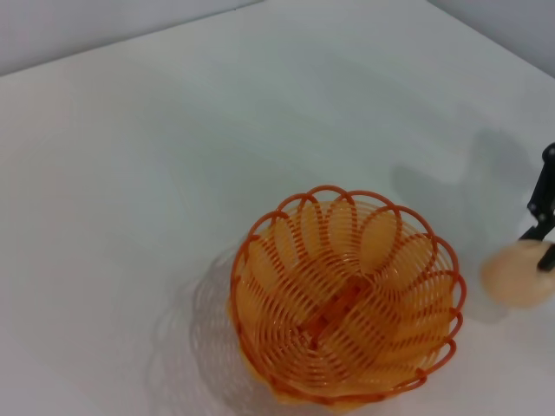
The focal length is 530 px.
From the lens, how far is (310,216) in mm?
357

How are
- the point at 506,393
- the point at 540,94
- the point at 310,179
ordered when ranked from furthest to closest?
the point at 540,94 → the point at 310,179 → the point at 506,393

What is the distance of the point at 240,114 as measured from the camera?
48.2 centimetres

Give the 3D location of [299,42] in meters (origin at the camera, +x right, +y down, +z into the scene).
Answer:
(0.033, -0.195, 0.617)

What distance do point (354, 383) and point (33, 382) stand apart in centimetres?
17.3

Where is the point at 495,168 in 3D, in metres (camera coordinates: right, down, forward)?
(0.236, -0.044, 0.562)

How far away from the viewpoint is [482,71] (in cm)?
73.0

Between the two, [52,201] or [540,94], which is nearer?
[52,201]

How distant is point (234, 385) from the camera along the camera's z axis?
30.2cm

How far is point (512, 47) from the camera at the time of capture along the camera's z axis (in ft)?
2.722

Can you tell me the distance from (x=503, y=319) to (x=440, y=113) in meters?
0.279

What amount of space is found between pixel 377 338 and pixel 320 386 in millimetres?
58

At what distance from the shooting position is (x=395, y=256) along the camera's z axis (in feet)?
1.245

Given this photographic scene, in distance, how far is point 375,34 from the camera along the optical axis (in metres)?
0.704

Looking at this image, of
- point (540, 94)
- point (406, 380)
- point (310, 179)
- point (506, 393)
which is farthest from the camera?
point (540, 94)

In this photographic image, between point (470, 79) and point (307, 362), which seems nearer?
point (307, 362)

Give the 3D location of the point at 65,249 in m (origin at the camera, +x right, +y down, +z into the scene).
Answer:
(-0.127, 0.024, 0.328)

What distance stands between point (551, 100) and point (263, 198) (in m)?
0.525

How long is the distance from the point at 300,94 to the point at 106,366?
0.344m

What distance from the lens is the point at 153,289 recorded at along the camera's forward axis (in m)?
0.328

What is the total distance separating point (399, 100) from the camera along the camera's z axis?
597mm

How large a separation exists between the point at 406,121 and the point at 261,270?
1.021ft

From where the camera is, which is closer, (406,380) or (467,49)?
(406,380)
